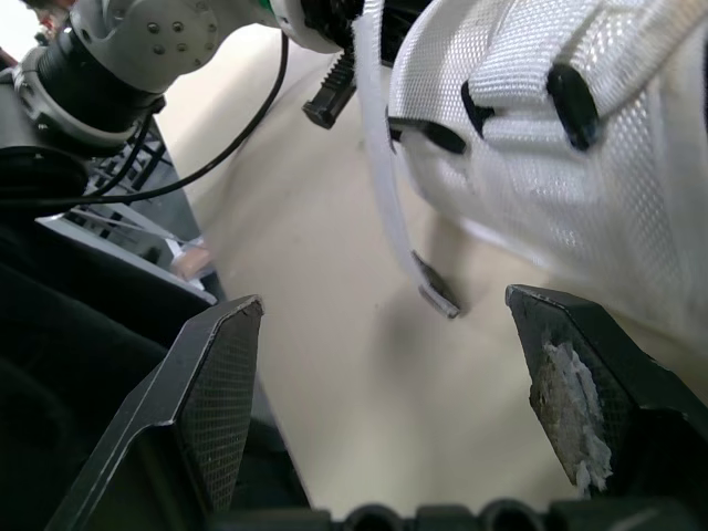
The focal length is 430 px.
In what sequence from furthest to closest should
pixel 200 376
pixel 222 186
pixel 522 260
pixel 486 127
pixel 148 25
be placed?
pixel 222 186 → pixel 148 25 → pixel 522 260 → pixel 486 127 → pixel 200 376

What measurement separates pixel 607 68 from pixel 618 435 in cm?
5.8

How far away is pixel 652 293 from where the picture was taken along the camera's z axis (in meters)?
0.084

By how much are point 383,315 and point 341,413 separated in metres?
0.040

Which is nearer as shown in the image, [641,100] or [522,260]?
[641,100]

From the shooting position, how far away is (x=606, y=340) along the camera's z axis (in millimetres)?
69

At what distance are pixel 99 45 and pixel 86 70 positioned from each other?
0.016 meters

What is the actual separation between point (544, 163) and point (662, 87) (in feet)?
0.085

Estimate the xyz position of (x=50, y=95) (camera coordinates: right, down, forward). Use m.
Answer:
(-0.163, -0.092, 0.225)

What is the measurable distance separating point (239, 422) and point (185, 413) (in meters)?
0.023

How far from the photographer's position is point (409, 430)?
5.50 inches

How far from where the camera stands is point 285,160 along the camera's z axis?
277mm

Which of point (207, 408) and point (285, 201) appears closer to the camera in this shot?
point (207, 408)

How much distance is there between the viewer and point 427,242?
0.173 metres

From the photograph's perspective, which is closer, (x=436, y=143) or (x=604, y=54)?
(x=604, y=54)

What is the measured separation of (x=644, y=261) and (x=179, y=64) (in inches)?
8.92

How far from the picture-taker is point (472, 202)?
0.130 meters

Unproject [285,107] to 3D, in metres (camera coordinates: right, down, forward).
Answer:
(-0.052, -0.116, 0.310)

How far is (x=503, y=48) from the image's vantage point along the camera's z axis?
0.092 meters

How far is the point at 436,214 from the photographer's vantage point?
17.7cm

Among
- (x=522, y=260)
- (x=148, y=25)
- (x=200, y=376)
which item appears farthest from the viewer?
(x=148, y=25)

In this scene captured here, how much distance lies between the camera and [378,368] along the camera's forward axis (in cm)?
15.9

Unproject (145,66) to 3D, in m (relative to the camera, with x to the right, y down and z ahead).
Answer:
(-0.106, -0.101, 0.214)
